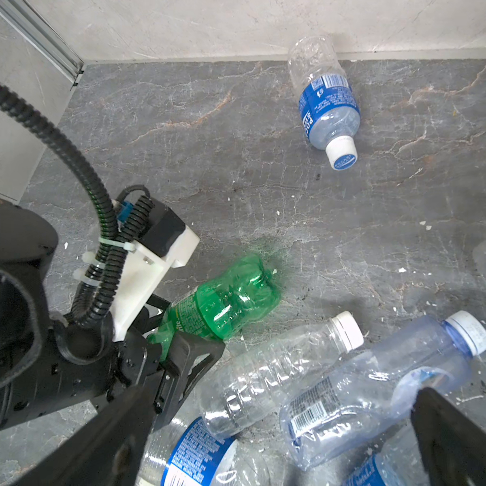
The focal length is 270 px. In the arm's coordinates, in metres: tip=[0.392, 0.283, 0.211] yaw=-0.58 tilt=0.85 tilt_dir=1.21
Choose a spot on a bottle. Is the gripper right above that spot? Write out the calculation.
Bottle: at (329, 112)
Where the gripper would land: (325, 368)
Offset right in the picture: about 0.024 m
Offset up in the picture: about 0.236 m
Picture right, in the arm's axes = (cos(yaw), sin(yaw)) = (cos(-0.58), sin(-0.58)) = (0.836, -0.548)
Picture up, in the arm's axes = (-sin(yaw), cos(yaw)) = (0.548, 0.836)
Move = offset right * picture right + offset up * picture up = 0.024 * (0.836, -0.548) + 0.236 * (0.548, 0.836) = (0.149, 0.184) m
New position = tip + move = (0.392, 0.283) + (0.149, 0.184) = (0.541, 0.467) m
Distance to move = sqrt(0.149^2 + 0.184^2) = 0.237 m
Lined up (within 0.02 m)? 0.237 >= 0.02, so no
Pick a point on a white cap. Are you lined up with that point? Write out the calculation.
White cap: at (465, 322)
Where the gripper would land: (325, 368)
Offset right in the picture: about 0.118 m
Offset up in the picture: about 0.033 m
Picture right, in the arm's axes = (cos(yaw), sin(yaw)) = (cos(-0.58), sin(-0.58)) = (0.836, -0.548)
Picture up, in the arm's axes = (-sin(yaw), cos(yaw)) = (0.548, 0.836)
Move = offset right * picture right + offset up * picture up = 0.118 * (0.836, -0.548) + 0.033 * (0.548, 0.836) = (0.117, -0.037) m
New position = tip + move = (0.392, 0.283) + (0.117, -0.037) = (0.509, 0.246) m
Distance to move = sqrt(0.117^2 + (-0.037)^2) = 0.123 m
Lined up (within 0.02 m)? 0.123 >= 0.02, so no
